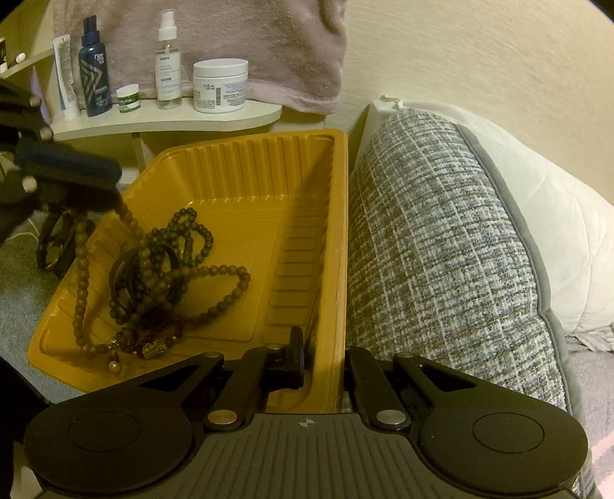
the spot at pixel (137, 200) distance to camera: 23 centimeters
the spot at pixel (476, 109) distance to camera: 33 centimeters
the spot at pixel (449, 294) range from camera: 15 centimeters
